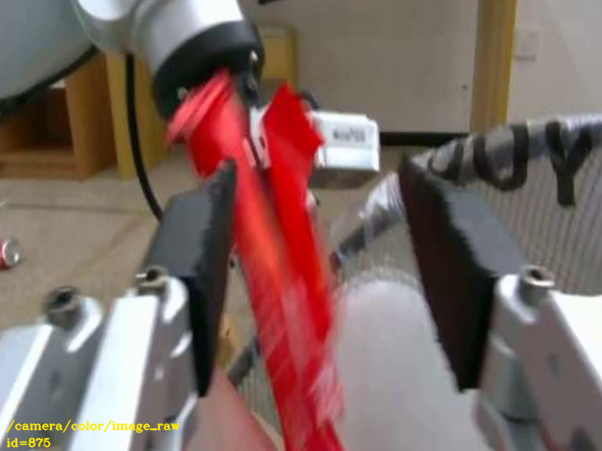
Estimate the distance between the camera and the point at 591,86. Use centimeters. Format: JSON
{"answer_cm": 173}
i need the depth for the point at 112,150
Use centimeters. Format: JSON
{"answer_cm": 177}
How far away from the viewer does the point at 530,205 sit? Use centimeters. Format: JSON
{"answer_cm": 17}
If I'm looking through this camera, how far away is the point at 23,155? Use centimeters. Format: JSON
{"answer_cm": 169}
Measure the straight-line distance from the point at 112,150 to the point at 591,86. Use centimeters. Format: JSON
{"answer_cm": 199}
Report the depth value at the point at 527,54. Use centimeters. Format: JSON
{"answer_cm": 174}
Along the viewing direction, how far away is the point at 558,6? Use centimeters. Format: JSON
{"answer_cm": 167}
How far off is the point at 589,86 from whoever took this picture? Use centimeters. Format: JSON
{"answer_cm": 173}
